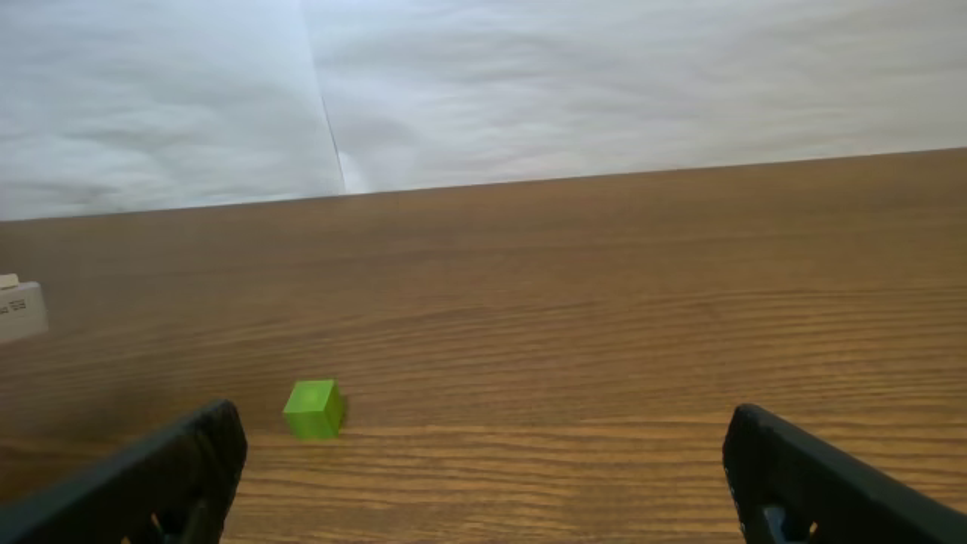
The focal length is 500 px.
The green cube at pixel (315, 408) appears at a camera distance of 30 cm.
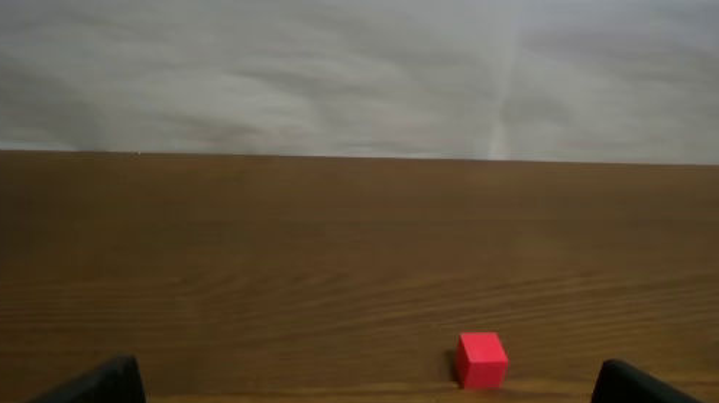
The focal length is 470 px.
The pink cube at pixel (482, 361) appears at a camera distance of 31 cm.
